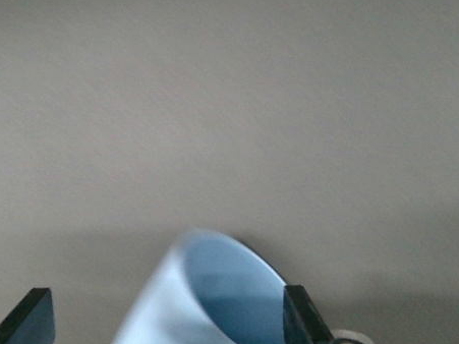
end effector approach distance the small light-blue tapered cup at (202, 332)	0.009 meters.
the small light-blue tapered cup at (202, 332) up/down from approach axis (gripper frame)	0.014 meters down.
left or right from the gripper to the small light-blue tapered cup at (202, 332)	Right.
